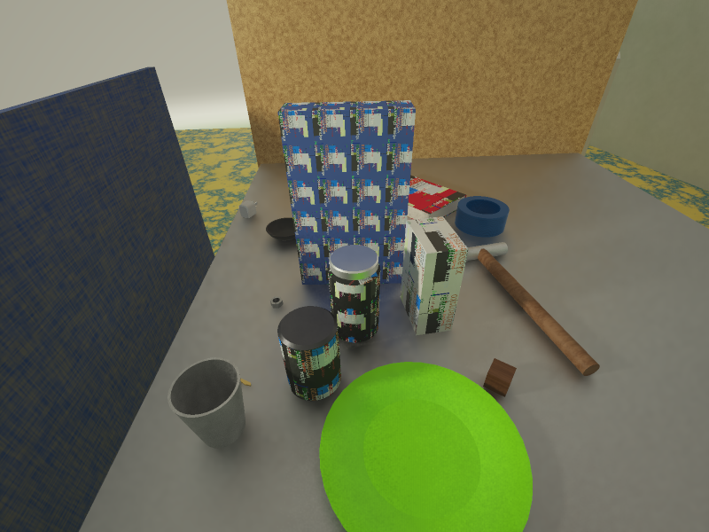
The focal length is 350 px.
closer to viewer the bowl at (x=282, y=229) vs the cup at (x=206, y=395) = the cup
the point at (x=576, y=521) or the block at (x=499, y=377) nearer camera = the point at (x=576, y=521)
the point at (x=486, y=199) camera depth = 82.9 cm
